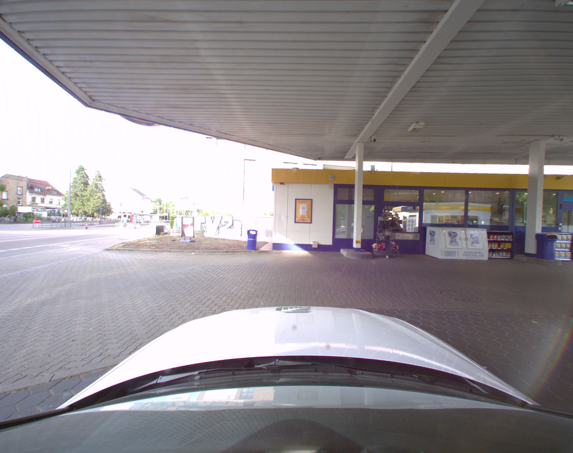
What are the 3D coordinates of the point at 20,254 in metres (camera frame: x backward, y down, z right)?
(-10.17, 1.38, -12.81)

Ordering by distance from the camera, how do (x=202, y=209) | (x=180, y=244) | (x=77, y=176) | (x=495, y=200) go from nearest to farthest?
(x=180, y=244), (x=495, y=200), (x=202, y=209), (x=77, y=176)

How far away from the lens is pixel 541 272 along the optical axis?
6513 millimetres

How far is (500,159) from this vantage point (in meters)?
10.5

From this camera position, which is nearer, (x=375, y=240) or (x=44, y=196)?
(x=375, y=240)

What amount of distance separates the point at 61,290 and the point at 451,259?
11806mm

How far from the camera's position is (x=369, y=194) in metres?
9.38

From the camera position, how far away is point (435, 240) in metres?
8.52

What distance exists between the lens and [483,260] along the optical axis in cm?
821

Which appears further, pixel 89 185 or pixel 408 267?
pixel 89 185

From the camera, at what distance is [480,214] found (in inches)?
504

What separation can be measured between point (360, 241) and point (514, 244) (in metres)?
6.68

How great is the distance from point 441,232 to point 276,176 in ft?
22.9

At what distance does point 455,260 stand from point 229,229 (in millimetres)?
13890

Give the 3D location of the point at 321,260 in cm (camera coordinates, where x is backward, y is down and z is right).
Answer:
(-770, 123, 112)

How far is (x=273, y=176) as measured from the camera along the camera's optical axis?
30.4 ft

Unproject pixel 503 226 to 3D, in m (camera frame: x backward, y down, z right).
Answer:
(-9.11, 0.04, 9.06)

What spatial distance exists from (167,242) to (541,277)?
15717mm

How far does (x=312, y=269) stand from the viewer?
6.50 metres

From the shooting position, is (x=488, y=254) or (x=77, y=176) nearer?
(x=488, y=254)

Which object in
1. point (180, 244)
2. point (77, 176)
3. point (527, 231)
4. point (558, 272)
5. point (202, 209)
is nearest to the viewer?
point (558, 272)

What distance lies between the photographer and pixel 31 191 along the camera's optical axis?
6267 cm

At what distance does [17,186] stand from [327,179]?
92.6 metres
